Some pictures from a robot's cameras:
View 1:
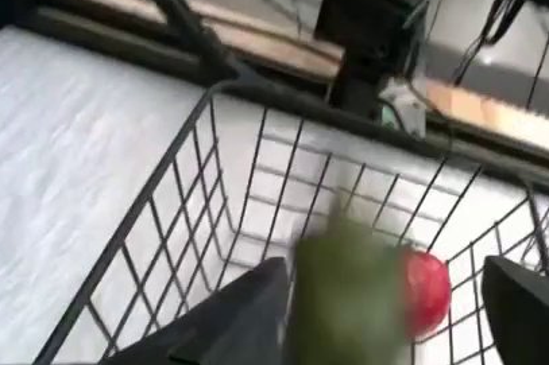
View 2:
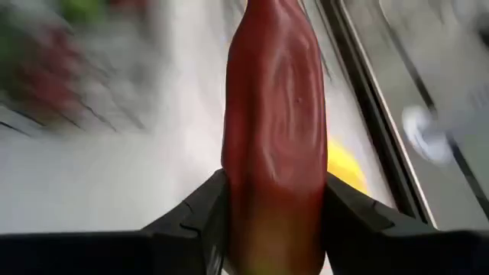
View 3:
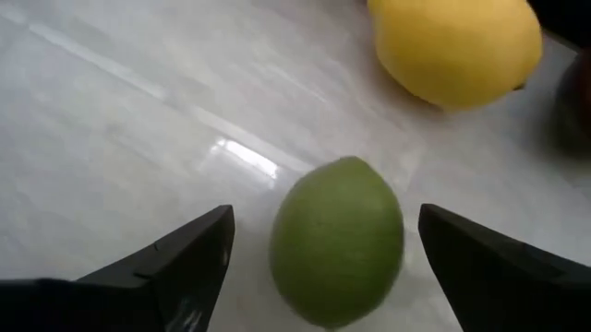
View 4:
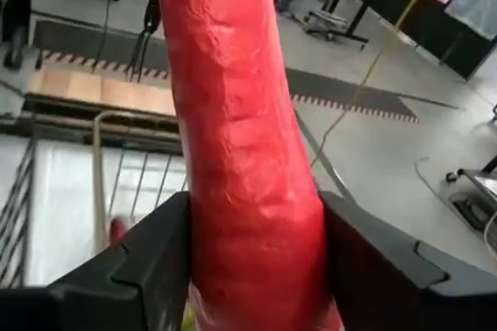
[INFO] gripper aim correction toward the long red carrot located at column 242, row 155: 0.4 cm to the left; 2.1 cm up.
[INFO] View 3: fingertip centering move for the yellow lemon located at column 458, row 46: 5.3 cm to the right; 5.9 cm up.
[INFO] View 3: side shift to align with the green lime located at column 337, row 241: 0.3 cm to the right.
